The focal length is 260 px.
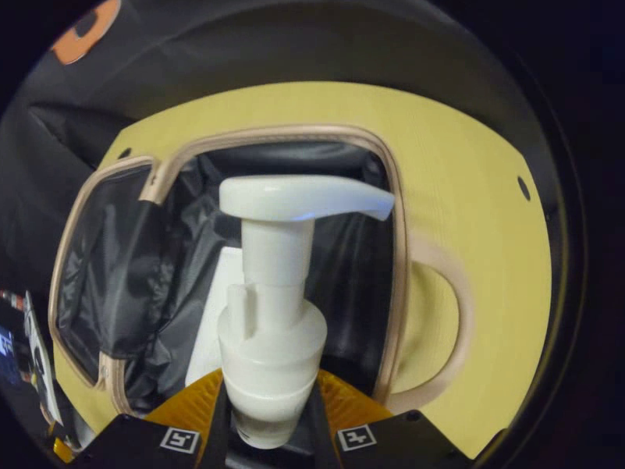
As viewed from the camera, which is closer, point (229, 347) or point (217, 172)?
point (229, 347)

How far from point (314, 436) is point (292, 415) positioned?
2.9cm

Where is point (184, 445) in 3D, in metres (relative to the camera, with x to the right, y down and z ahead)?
(-0.037, 0.075, 0.046)

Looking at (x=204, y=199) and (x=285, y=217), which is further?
(x=204, y=199)

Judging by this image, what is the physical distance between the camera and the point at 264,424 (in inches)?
3.58

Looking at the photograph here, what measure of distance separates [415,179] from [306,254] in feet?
0.967

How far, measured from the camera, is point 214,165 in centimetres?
27.2

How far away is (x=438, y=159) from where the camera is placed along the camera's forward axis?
0.331 m

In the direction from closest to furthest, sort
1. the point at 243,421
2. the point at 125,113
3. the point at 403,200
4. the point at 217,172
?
1. the point at 243,421
2. the point at 403,200
3. the point at 217,172
4. the point at 125,113

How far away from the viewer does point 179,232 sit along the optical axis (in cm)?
26.8

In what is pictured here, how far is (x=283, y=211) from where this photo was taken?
6.7 cm

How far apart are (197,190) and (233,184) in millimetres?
245

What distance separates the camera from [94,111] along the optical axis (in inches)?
15.18

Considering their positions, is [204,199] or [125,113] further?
[125,113]

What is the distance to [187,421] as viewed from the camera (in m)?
0.064

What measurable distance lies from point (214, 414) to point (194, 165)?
11.15 inches

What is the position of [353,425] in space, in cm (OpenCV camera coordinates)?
(2.1, 8.2, 7.3)

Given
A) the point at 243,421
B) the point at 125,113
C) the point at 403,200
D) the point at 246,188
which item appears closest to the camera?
the point at 246,188

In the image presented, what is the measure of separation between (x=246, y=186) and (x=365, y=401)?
0.363ft

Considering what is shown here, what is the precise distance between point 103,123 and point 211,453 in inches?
29.47

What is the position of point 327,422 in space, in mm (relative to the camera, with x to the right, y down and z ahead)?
(11, 82, 75)

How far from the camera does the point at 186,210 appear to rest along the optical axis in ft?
0.908

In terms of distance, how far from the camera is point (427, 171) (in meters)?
0.324
